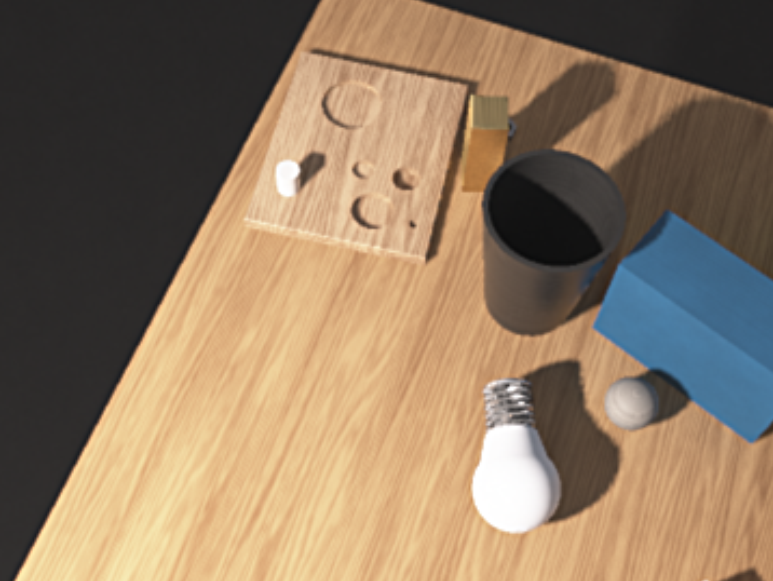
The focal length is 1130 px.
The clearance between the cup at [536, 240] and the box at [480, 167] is 0.037 metres.
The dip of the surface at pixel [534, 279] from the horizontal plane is 84 degrees.
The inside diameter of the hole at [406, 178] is 0.016 metres.
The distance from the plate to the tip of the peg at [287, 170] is 0.017 metres.
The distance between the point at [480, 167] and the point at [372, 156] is 0.066 metres.
